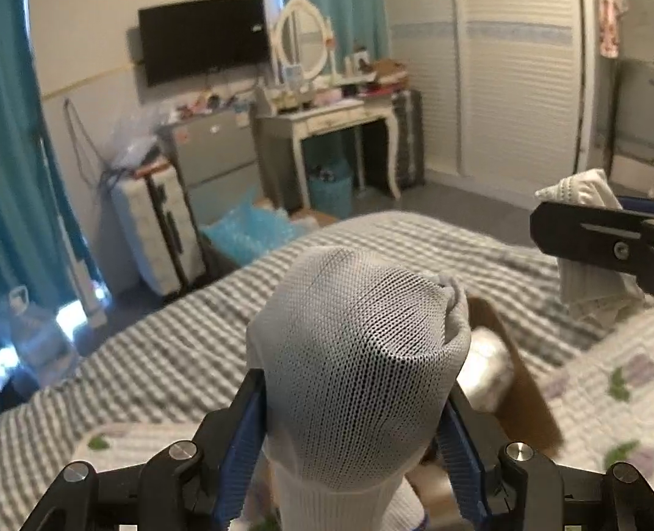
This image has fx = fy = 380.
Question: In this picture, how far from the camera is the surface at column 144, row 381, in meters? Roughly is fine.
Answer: approx. 0.40 meters

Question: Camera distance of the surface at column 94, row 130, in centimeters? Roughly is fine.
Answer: approx. 154 centimeters

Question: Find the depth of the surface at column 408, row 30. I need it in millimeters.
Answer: approx. 2245 millimeters

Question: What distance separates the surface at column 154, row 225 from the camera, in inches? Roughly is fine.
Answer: approx. 61 inches

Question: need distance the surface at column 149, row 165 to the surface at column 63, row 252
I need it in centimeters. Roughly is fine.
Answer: approx. 71 centimeters

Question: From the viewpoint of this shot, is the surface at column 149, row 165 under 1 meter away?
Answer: no

